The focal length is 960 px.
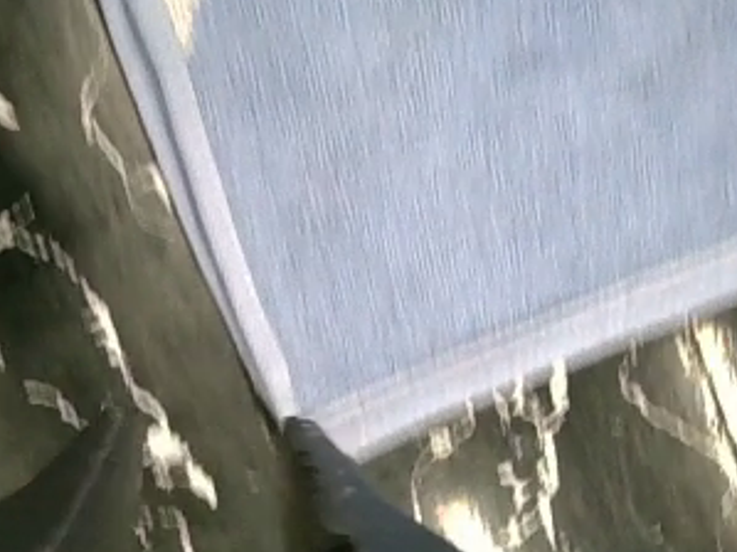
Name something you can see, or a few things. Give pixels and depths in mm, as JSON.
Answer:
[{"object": "light blue towel", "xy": [538, 87], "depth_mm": 242}]

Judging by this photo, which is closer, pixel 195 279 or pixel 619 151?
pixel 195 279

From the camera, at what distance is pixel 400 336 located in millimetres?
247

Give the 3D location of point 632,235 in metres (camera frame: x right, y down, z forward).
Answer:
(0.068, -0.010, 0.266)

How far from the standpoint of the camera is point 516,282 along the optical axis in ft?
0.841

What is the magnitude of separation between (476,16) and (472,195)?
0.042 metres

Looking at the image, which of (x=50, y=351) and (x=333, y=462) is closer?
(x=333, y=462)

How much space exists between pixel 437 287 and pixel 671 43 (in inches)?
3.27

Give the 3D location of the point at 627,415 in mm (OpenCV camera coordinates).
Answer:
(75, 42, 297)

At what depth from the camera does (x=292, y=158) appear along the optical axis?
0.740 ft

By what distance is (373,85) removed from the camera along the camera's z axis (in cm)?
22.7

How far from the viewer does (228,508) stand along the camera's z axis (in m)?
0.255

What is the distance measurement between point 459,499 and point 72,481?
19.2 cm

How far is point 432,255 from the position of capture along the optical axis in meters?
0.244

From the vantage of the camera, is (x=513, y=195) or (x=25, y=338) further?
(x=513, y=195)

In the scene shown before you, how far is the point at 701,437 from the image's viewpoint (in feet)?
1.019

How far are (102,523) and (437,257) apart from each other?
0.510ft

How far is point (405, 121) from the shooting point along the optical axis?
0.761ft
